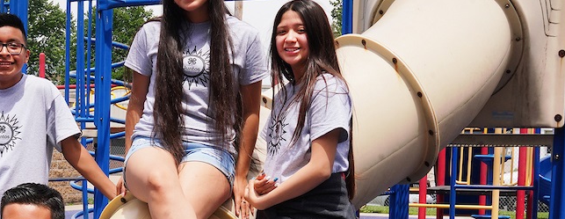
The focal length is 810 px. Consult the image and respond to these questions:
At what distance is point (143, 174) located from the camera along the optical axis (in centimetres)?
254

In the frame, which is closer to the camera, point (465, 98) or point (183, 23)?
point (183, 23)

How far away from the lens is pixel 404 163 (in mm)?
3193

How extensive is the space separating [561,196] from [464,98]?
864 millimetres

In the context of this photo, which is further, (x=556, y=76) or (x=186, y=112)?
(x=556, y=76)

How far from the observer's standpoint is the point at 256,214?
2.76m

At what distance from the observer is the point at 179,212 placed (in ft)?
8.03

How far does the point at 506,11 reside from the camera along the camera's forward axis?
381 cm

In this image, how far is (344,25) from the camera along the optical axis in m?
4.48

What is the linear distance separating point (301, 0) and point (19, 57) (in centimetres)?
110

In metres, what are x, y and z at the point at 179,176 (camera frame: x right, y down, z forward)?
(-0.33, 0.22, 2.60)

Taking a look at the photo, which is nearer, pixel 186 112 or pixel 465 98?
pixel 186 112

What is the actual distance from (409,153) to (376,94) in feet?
1.00

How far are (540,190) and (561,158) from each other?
27.7 feet

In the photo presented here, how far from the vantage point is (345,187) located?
277 centimetres

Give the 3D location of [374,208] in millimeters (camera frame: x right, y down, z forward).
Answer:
(1911, 2080, 17098)

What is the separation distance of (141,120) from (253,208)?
0.51 meters

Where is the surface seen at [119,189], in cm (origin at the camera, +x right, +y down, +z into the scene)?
(-58, 29, 285)

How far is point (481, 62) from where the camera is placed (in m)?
3.56

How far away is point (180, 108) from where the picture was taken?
2.71 metres

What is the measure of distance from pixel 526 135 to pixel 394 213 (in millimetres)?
1084
